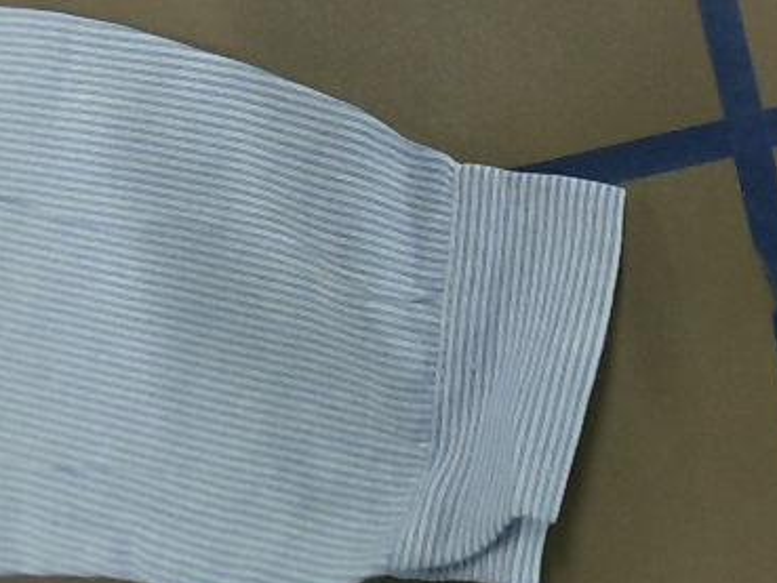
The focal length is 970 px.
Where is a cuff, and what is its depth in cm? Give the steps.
Pixel: (533, 264)
Edge pixels: (476, 582), (544, 175)
Span in the image = sqrt((544 - 476)^2 + (582 - 175)^2) = 413 px
Real span ≈ 10.2 cm
Distance from the camera = focal length * real span / span in the image = 970 * 10.2 / 413 = 24.0 cm
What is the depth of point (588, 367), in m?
0.232
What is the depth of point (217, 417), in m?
0.251
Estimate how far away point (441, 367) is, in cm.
24.6
